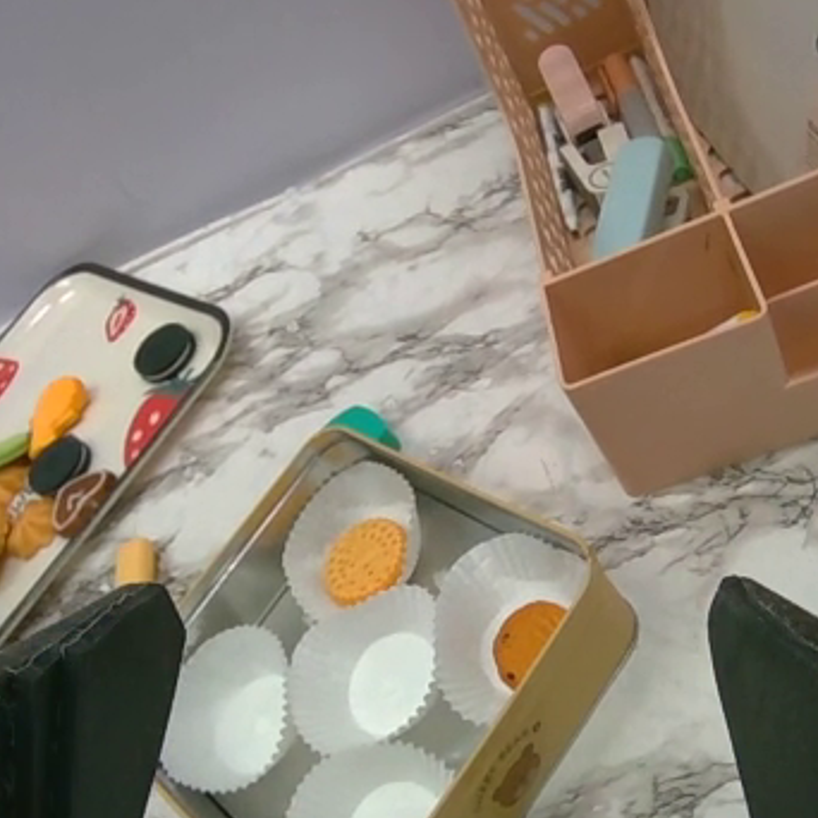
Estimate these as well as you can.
If the gripper were moved 5 centimeters forward, would its fingertips pass beyond the white paper cup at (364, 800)? Reply YES or NO.
Answer:
NO.
Based on the image, should the gripper go left or right to retreat from the orange cookie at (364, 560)?
Answer:
Right.
Looking at the picture, is the white paper cup to the right or to the left of the fingertips?
Answer:
Left.
Toward the orange cookie, does the white paper cup need to move up or down in the image?
Answer:
Up.
